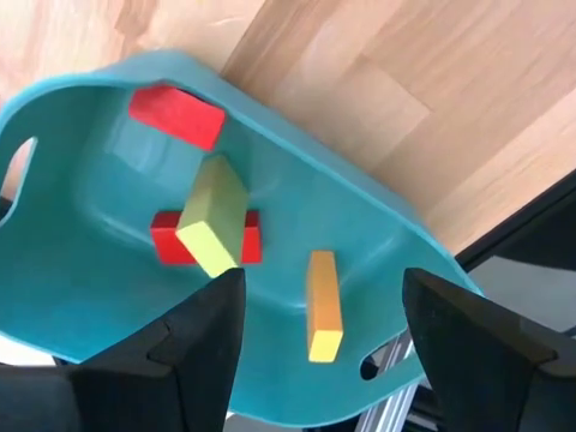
Operator: In terms of distance to the camera, which is greater: the surface at x=526, y=196 or the surface at x=325, y=161? Reply in plain English.
Robot: Looking at the surface at x=526, y=196 and the surface at x=325, y=161, the one further back is the surface at x=526, y=196.
Operator: In terms of distance to the camera, which is greater: the teal bin at x=78, y=180 or the surface at x=168, y=53? Reply in plain English.
Robot: Looking at the teal bin at x=78, y=180 and the surface at x=168, y=53, the one further back is the teal bin at x=78, y=180.
Operator: So how far away from us is the surface at x=64, y=257 in this picture? Reply in plain English.
Robot: In this image, the depth of the surface at x=64, y=257 is roughly 20.5 cm.
Operator: Camera-to-surface at x=247, y=235 range? Reply in plain English.
Robot: Measured from the camera, the surface at x=247, y=235 is 22.2 cm away.
Operator: how far is the teal bin at x=78, y=180 from the surface at x=141, y=291 in real life
Reply in plain English.
Robot: The Euclidean distance from the surface at x=141, y=291 to the teal bin at x=78, y=180 measures 7.1 cm.
Operator: How far does the surface at x=123, y=210 sit from the surface at x=168, y=53? Reply in plain English.
Robot: The segment joining the surface at x=168, y=53 and the surface at x=123, y=210 has a length of 10.4 cm.
Operator: Tell me the distance from the viewpoint to the surface at x=141, y=291. Reply in plain English.
Robot: The estimated depth of the surface at x=141, y=291 from the camera is 22.7 cm.
Operator: Could you tell me how far apart the surface at x=325, y=161 and the surface at x=526, y=196 really are? Reply in plain English.
Robot: A string stretched from the surface at x=325, y=161 to the surface at x=526, y=196 would measure 14.0 cm.
